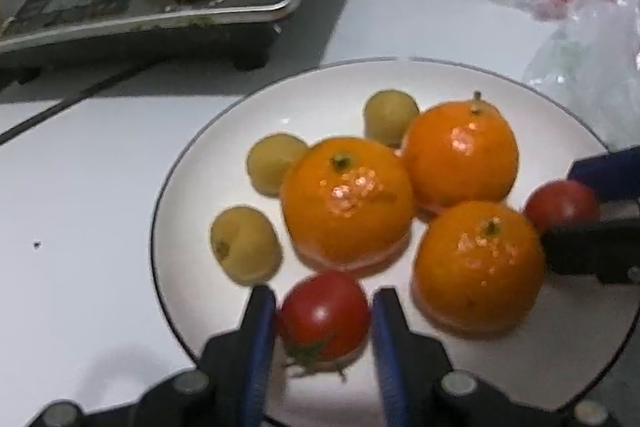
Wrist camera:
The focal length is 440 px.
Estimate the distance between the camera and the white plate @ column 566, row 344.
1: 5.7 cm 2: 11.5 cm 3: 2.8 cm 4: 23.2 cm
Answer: 2
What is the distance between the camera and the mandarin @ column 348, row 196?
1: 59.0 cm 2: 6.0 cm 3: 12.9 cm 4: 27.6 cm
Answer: 3
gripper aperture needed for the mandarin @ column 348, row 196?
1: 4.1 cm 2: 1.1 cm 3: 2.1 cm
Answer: 1
